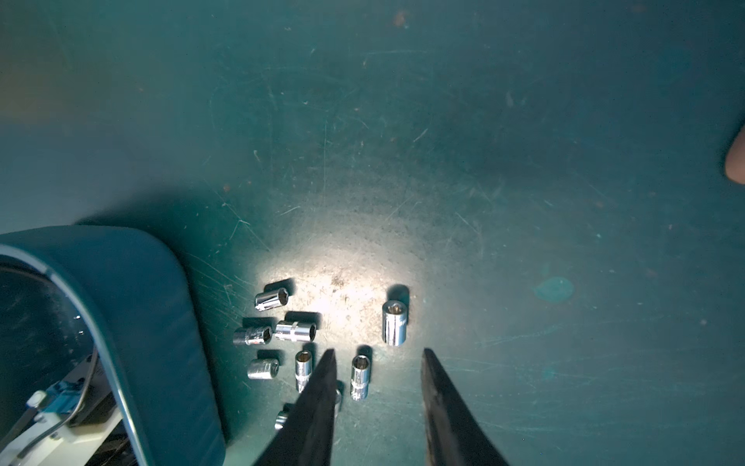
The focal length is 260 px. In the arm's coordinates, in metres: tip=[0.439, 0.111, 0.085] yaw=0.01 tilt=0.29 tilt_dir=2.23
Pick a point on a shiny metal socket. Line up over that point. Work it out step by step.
Shiny metal socket: at (394, 308)
Going straight down, the gripper lands at: (393, 281)
Gap right in the image: about 0.001 m
Gap up in the image: about -0.015 m
Image right, in the arm's axes = (cos(yaw), sin(yaw)) = (cos(0.01), sin(0.01)) = (1.000, 0.010)
Image up, in the arm's axes = (-sin(yaw), cos(yaw)) = (-0.010, 1.000)
Move = gap right * image right + gap up * image up = 0.001 * (1.000, 0.010) + (-0.015) * (-0.010, 1.000) = (0.001, -0.015) m
Target = tip + move = (0.439, 0.111) + (0.001, -0.015) = (0.440, 0.096) m
Distance to move = sqrt(0.001^2 + (-0.015)^2) = 0.015 m
Lined up before the move (within 0.02 m)? 0.015 < 0.02, so yes
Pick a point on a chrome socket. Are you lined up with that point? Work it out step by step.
Chrome socket: at (288, 331)
Going straight down, the gripper lands at: (393, 281)
Gap right in the image: about -0.071 m
Gap up in the image: about -0.037 m
Image right, in the arm's axes = (cos(yaw), sin(yaw)) = (cos(0.01), sin(0.01)) = (1.000, 0.010)
Image up, in the arm's axes = (-sin(yaw), cos(yaw)) = (-0.010, 1.000)
Move = gap right * image right + gap up * image up = -0.071 * (1.000, 0.010) + (-0.037) * (-0.010, 1.000) = (-0.071, -0.038) m
Target = tip + move = (0.439, 0.111) + (-0.071, -0.038) = (0.368, 0.073) m
Distance to move = sqrt((-0.071)^2 + (-0.038)^2) = 0.081 m
Lined up (within 0.02 m)? 0.081 >= 0.02, so no
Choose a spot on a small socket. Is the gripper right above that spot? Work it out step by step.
Small socket: at (361, 363)
Going straight down, the gripper lands at: (393, 281)
Gap right in the image: about -0.022 m
Gap up in the image: about -0.061 m
Image right, in the arm's axes = (cos(yaw), sin(yaw)) = (cos(0.01), sin(0.01)) = (1.000, 0.010)
Image up, in the arm's axes = (-sin(yaw), cos(yaw)) = (-0.010, 1.000)
Move = gap right * image right + gap up * image up = -0.022 * (1.000, 0.010) + (-0.061) * (-0.010, 1.000) = (-0.021, -0.061) m
Target = tip + move = (0.439, 0.111) + (-0.021, -0.061) = (0.418, 0.050) m
Distance to move = sqrt((-0.021)^2 + (-0.061)^2) = 0.065 m
Lined up (within 0.02 m)? 0.065 >= 0.02, so no
